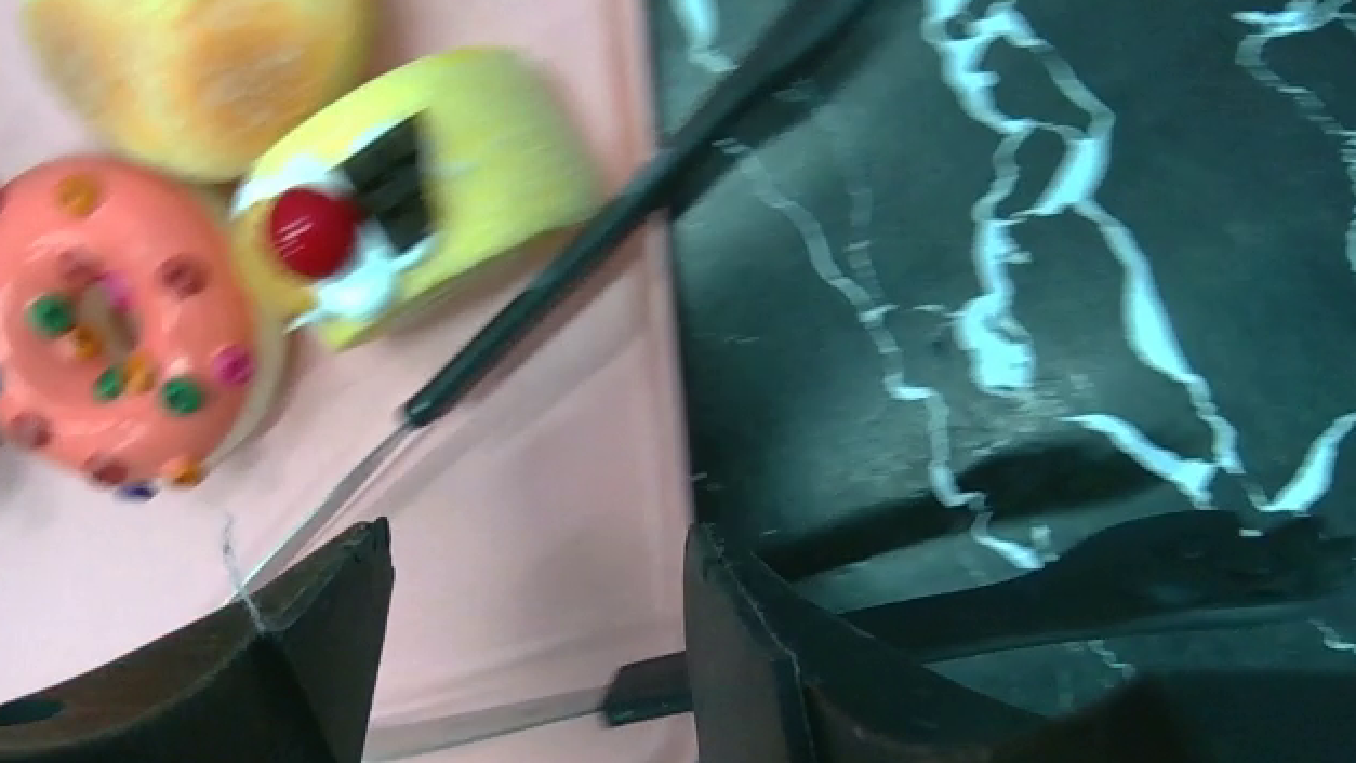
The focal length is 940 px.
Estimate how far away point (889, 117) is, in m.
0.179
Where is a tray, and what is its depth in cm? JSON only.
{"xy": [46, 576], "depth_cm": 22.8}
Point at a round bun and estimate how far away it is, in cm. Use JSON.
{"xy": [197, 5], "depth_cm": 15.8}
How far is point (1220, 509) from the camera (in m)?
0.183
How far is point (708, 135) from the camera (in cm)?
17.8
